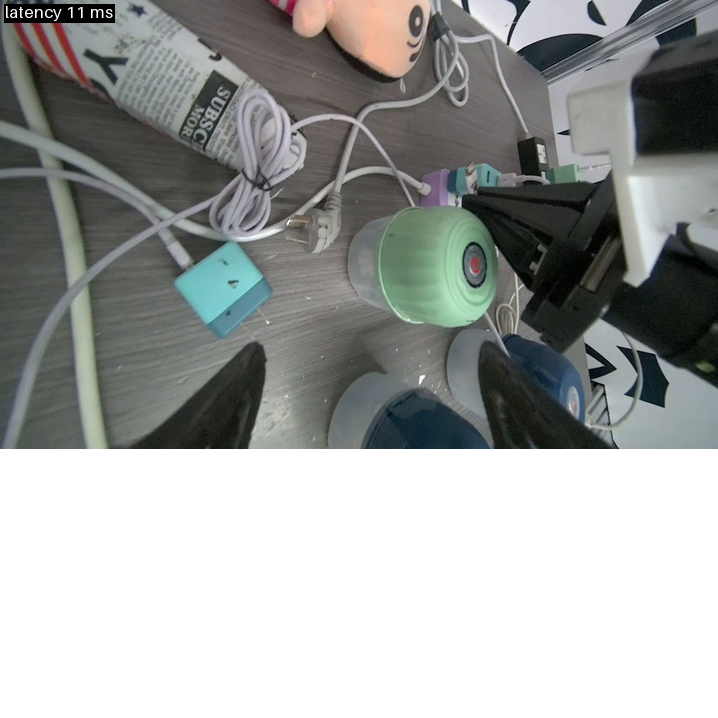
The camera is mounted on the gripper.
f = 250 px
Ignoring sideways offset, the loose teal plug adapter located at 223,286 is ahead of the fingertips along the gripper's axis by 6.0 cm.
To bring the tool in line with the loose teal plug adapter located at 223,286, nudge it left.
